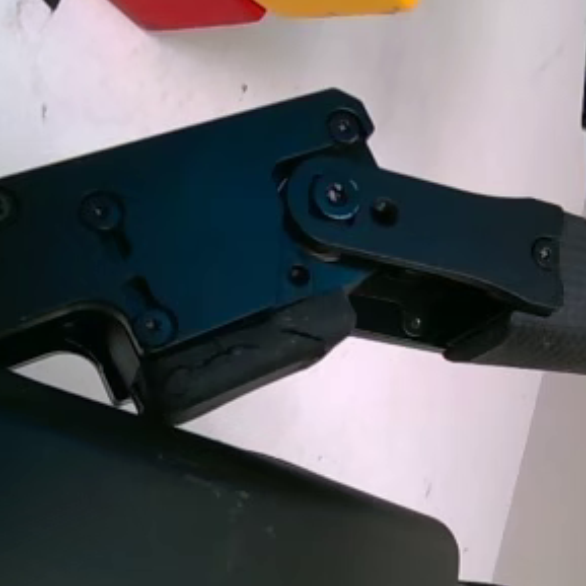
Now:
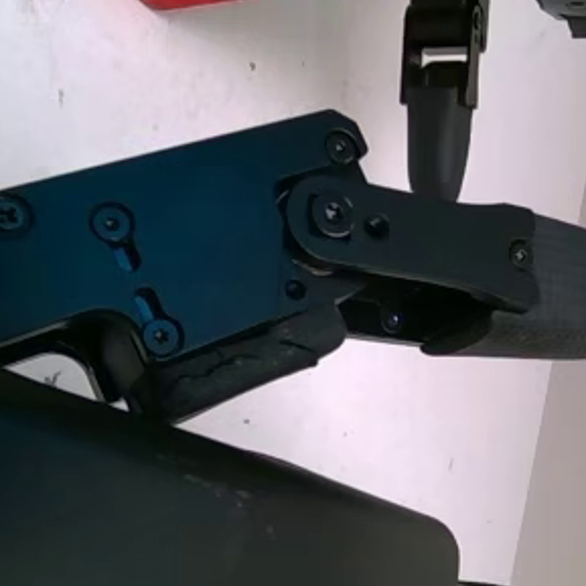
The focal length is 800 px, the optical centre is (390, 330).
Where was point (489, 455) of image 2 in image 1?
[469, 483]
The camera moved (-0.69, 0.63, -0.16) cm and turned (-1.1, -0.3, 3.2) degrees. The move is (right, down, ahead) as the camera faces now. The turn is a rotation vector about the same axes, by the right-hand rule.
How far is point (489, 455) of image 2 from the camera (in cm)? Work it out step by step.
Match in image 1: (469, 483)
Lens distortion: small
Corrected for the turn = (469, 483) rotated by (1.1, 0.3, -3.2) degrees = (481, 462)
Parallax in x = 481 - 489 = -8 px, too small to triangulate
Depth ≈ 63.2 cm
